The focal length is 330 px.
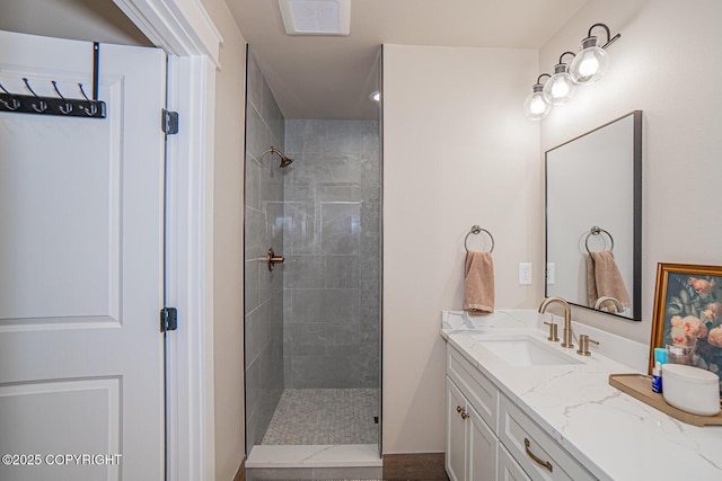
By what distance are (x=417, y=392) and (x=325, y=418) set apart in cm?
100

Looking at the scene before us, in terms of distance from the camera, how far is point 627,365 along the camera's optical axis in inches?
51.7

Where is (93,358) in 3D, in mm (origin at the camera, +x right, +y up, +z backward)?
(-984, -435, -1211)

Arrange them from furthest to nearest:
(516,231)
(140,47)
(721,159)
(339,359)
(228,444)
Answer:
(339,359), (516,231), (228,444), (140,47), (721,159)

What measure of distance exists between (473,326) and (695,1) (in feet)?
5.21

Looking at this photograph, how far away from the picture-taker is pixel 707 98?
1.04m

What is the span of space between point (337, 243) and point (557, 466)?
241 centimetres

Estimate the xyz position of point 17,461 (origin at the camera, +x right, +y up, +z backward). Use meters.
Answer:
(-1.21, -0.78, -1.17)

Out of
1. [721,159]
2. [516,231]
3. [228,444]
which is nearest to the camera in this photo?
[721,159]

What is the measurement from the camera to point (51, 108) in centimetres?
118

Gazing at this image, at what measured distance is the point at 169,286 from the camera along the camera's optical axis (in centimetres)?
130

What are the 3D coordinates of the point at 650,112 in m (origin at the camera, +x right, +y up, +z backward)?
(1.09, 0.49, -1.25)

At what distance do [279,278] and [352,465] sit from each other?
156 centimetres

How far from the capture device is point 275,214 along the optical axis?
2.79 meters

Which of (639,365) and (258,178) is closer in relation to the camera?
(639,365)

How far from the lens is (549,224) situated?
1.83 m

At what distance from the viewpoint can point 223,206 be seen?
1.61 m

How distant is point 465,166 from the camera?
194cm

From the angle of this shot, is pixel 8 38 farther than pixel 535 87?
No

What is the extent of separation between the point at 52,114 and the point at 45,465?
1.26 meters

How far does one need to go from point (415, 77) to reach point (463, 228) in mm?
928

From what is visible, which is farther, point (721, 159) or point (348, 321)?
point (348, 321)

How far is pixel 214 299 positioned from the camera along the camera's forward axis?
148 centimetres
